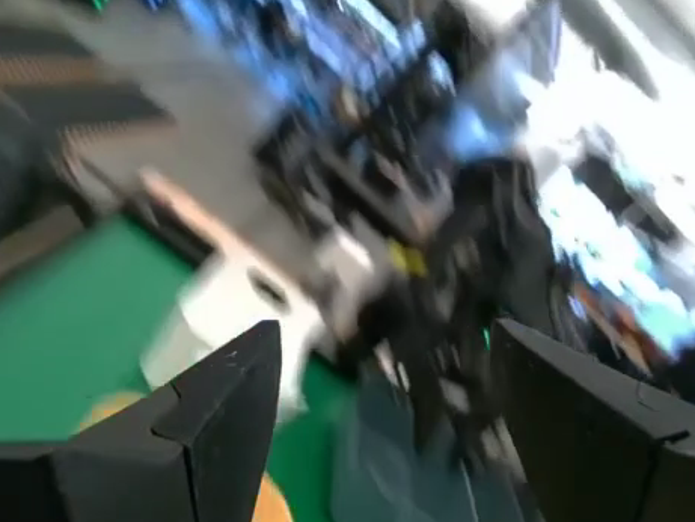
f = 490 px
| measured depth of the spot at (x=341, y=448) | 19.7 in |
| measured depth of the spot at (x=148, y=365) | 16.8 in |
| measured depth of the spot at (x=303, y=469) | 19.1 in |
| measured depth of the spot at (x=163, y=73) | 153.5 in |
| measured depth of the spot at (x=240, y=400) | 3.0 in |
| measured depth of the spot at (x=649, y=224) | 156.1 in |
